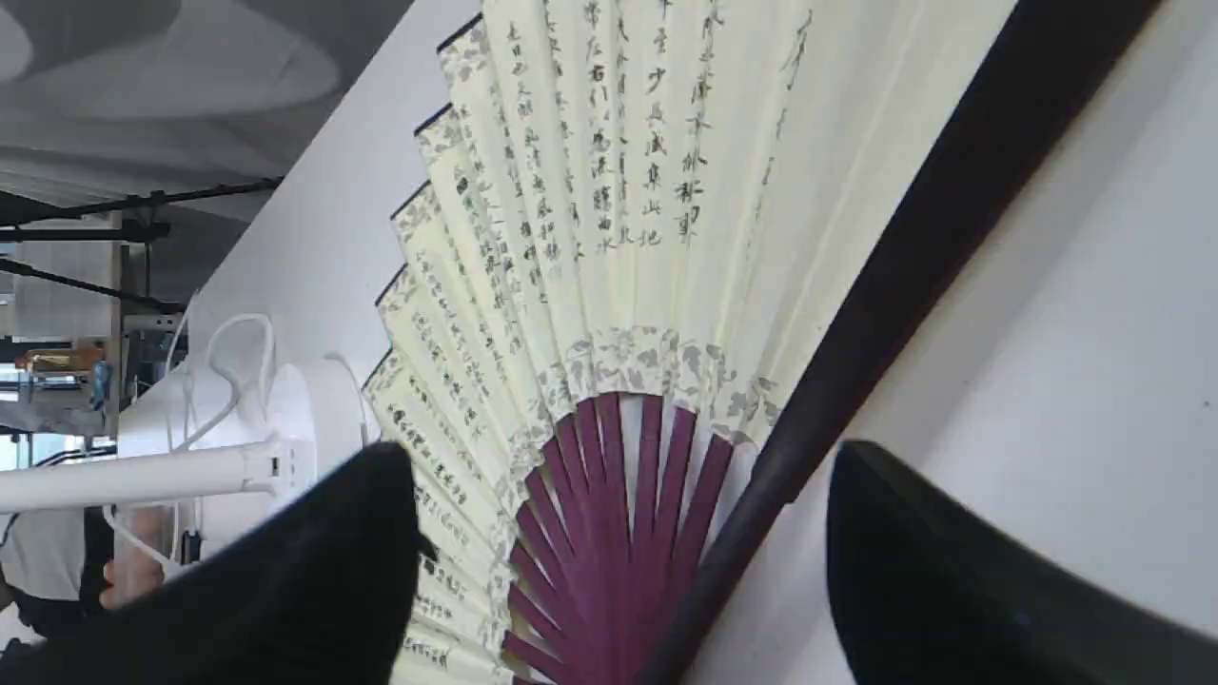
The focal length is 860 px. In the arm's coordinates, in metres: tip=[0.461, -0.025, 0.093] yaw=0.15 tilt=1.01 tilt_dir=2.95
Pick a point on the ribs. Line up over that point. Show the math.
Ribs: pixel (609, 532)
Where the gripper would land: (1042, 429)
Error right in the image ≈ -0.137 m
Error up in the image ≈ -0.057 m
Image right, in the arm's axes = (cos(yaw), sin(yaw)) = (cos(0.15), sin(0.15)) = (0.989, 0.149)
Image up, in the arm's axes = (-sin(yaw), cos(yaw)) = (-0.149, 0.989)
Move = error right × image right + error up × image up = -0.137 × (0.989, 0.149) + (-0.057) × (-0.149, 0.989) = (-0.127, -0.077) m
Goal = tip + move = (0.461, -0.025) + (-0.127, -0.077) = (0.334, -0.102) m
Distance to move = √((-0.127)² + (-0.077)²) = 0.149 m
Lined up before moving (within 0.02 m)? 0.149 ≥ 0.02, so no
